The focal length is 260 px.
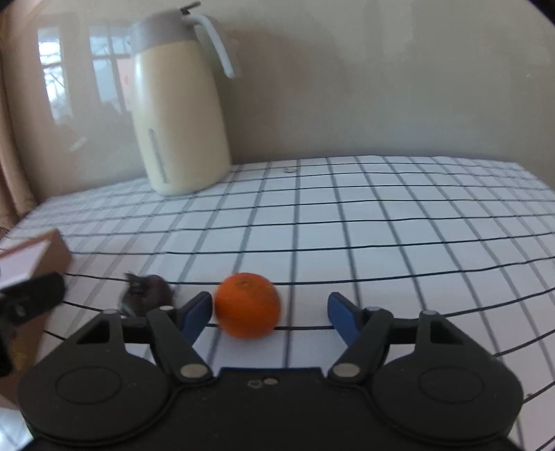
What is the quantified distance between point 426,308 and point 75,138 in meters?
0.68

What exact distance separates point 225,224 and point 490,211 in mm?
316

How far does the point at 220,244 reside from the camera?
24.5 cm

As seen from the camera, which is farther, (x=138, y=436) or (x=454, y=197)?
(x=454, y=197)

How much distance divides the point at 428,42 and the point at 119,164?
2.077ft

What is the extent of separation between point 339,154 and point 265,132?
0.427ft

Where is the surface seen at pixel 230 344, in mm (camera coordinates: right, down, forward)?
(-27, 70, 153)

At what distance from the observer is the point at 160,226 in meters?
0.29

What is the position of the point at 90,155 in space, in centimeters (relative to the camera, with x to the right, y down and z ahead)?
(-40.9, -17.8, 45.6)

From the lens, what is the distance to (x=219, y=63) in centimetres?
34.2

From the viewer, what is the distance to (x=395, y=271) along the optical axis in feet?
0.61

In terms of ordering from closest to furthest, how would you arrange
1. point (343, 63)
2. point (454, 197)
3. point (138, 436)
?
point (138, 436) → point (454, 197) → point (343, 63)

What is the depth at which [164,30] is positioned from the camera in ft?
0.77

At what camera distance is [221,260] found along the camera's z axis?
0.738ft

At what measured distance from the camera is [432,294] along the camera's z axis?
16.0 centimetres

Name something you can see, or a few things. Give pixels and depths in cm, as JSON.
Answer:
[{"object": "orange", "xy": [246, 305], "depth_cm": 12.4}]

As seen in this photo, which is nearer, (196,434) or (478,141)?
(196,434)

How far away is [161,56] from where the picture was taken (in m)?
0.25
